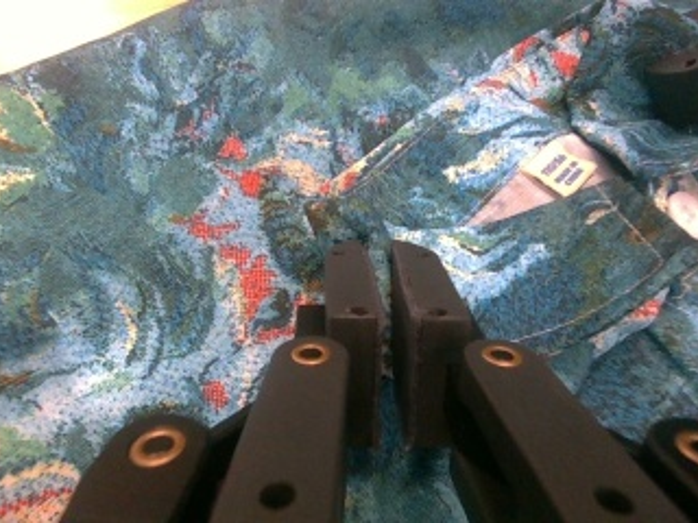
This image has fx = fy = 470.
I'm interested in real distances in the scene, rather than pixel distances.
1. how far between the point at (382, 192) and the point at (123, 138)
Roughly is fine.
3 inches
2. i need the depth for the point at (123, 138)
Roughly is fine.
5 inches
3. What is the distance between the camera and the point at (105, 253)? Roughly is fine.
5 inches
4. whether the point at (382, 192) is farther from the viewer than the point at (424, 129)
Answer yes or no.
no
